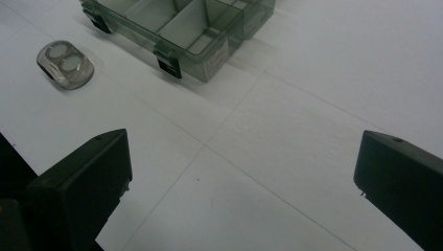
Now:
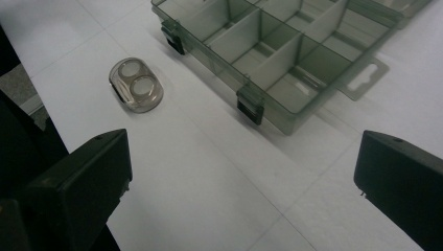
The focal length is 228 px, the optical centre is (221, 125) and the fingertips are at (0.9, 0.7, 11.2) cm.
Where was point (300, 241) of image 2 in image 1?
[220, 161]
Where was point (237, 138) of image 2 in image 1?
[163, 93]
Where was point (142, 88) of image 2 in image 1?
[71, 65]
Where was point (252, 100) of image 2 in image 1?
[165, 54]
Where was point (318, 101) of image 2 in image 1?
[217, 45]
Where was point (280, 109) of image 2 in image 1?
[187, 55]
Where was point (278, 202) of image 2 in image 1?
[201, 136]
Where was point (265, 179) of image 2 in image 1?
[189, 120]
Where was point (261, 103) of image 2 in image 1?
[175, 55]
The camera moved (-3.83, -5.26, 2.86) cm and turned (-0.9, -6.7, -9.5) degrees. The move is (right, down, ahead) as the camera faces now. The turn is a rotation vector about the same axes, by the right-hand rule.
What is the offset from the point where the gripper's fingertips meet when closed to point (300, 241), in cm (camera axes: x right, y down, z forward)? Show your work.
Same point in image 1: (220, 161)
Lens distortion: small
Without the rotation = (220, 161) rotated by (0.9, 6.7, 9.5) degrees = (241, 159)
Disparity in y = 159 - 241 = -82 px
Pixels from centre = 159 - 125 = 34 px
Depth = (focal length × move down - pixels from centre × move ahead) / disparity = (228 × (-5.26) - 34 × 2.86) / (-82) = (-1199.28 - 97.24) / (-82) = -1296.52 / (-82) = 15.8 cm
Right of the camera = (x - centre x) × depth / focal length = (300 - 221) × 15.8 / 228 = 5.5 cm
Down from the camera = (y - centre y) × depth / focal length = (241 - 125) × 15.8 / 228 = 8.0 cm
From the fingertips = (right, down, depth) - fingertips = (5.5, 8.0, 15.8) - (0.9, 0.7, 11.2) = (4.6, 7.3, 4.6) cm
Is that point where the fingertips would close? no
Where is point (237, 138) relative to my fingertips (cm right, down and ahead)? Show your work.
Same point in image 1: (163, 93)
Lens distortion: small
Without the rotation = (163, 93) rotated by (0.9, 6.7, 9.5) degrees = (197, 83)
Disparity in y = 83 - 138 = -55 px
Pixels from centre = 83 - 125 = -42 px
Depth = (focal length × move down - pixels from centre × move ahead) / disparity = (228 × (-5.26) - (-42) × 2.86) / (-55) = (-1199.28 - (-120.12)) / (-55) = -1079.16 / (-55) = 19.6 cm
Right of the camera = (x - centre x) × depth / focal length = (237 - 221) × 19.6 / 228 = 1.4 cm
Down from the camera = (y - centre y) × depth / focal length = (138 - 125) × 19.6 / 228 = 1.1 cm
From the fingertips = (right, down, depth) - fingertips = (1.4, 1.1, 19.6) - (0.9, 0.7, 11.2) = (0.5, 0.4, 8.4) cm
Is that point where the fingertips would close? no
